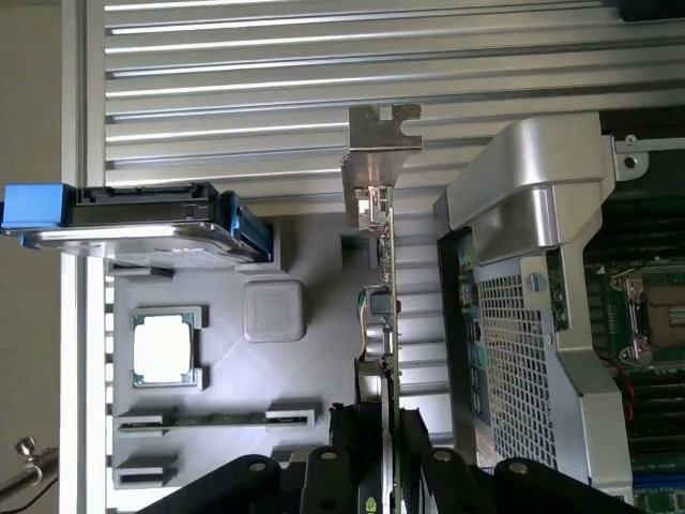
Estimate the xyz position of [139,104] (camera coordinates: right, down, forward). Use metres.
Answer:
(-0.175, -0.136, 0.361)

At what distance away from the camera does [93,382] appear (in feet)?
1.099

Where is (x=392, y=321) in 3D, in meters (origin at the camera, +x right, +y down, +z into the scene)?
(0.018, 0.021, 0.147)

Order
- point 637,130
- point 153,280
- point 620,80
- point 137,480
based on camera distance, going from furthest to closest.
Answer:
point 620,80
point 153,280
point 137,480
point 637,130

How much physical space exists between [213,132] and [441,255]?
21.7cm

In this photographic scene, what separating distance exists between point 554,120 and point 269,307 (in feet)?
0.497

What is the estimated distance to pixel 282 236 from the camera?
0.312 m

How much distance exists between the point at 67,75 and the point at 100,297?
196 mm

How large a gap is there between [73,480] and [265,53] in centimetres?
38.2

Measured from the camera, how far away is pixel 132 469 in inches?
11.84

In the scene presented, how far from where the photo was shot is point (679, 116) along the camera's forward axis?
18.1 cm

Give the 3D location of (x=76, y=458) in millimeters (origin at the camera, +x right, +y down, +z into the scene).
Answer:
(-208, 154, 326)

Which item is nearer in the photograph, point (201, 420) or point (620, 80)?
point (201, 420)

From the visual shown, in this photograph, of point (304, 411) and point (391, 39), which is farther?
point (391, 39)

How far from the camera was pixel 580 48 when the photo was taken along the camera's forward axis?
368 millimetres

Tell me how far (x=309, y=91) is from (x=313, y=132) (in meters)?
0.037

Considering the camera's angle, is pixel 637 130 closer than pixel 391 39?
Yes

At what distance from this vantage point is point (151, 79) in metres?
0.364

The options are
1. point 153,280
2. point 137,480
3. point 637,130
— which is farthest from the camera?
point 153,280

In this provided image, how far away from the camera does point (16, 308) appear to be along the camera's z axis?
118.1 cm

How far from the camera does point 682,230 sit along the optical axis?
0.326 metres

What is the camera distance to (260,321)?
0.197 metres

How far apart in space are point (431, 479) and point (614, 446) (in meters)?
0.118
